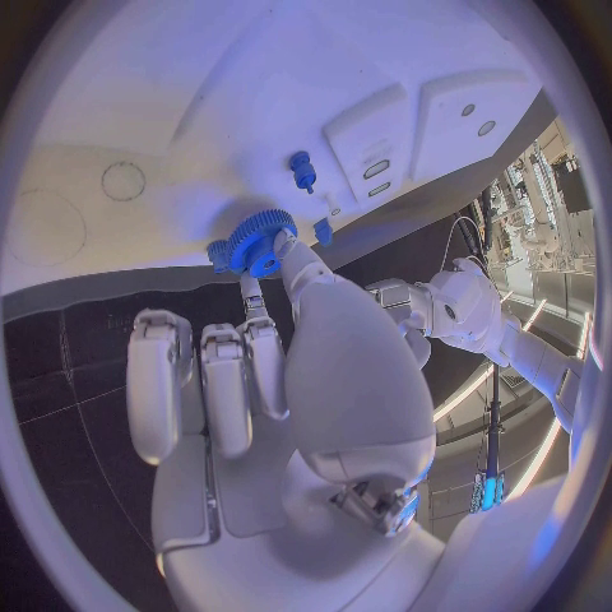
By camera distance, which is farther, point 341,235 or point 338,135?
point 341,235

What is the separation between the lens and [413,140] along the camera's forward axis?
96 millimetres

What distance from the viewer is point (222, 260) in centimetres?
15.2

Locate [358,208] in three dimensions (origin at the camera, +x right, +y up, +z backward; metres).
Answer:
(0.077, 0.103, -0.206)

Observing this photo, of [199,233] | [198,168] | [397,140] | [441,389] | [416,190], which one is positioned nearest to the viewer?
[198,168]

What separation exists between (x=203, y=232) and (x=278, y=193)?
6.9cm

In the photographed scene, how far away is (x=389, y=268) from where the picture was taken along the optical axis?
624mm

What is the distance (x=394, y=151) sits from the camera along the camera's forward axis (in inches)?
4.03

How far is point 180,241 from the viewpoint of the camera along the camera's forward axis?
121 mm

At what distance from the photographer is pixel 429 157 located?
112mm

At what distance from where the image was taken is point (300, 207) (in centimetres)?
15.8

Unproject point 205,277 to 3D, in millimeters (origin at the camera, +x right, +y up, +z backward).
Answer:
(-134, 32, -221)

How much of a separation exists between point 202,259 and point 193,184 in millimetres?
99

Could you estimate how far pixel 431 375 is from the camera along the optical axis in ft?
2.933

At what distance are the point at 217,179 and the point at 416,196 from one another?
0.281 metres

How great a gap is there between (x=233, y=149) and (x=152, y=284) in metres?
0.171

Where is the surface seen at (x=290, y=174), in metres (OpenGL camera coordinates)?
(-0.007, 0.076, -0.109)

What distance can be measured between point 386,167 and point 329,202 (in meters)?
0.059

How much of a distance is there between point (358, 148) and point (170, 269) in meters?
0.195

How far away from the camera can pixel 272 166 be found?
0.096 meters

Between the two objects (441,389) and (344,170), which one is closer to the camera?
(344,170)

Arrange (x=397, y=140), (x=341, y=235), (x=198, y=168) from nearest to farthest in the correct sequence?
(x=198, y=168)
(x=397, y=140)
(x=341, y=235)

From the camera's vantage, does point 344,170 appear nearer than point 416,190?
Yes
